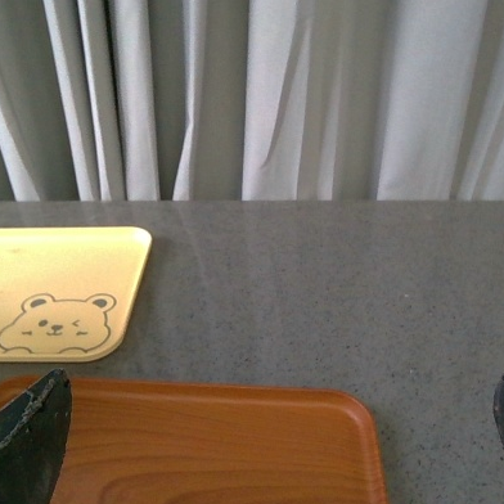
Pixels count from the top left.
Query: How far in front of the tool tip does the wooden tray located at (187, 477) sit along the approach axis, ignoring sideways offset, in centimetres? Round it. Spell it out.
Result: sixteen centimetres
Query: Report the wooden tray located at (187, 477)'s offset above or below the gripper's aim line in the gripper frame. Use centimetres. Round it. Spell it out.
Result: down twenty-three centimetres
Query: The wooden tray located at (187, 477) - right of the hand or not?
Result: no
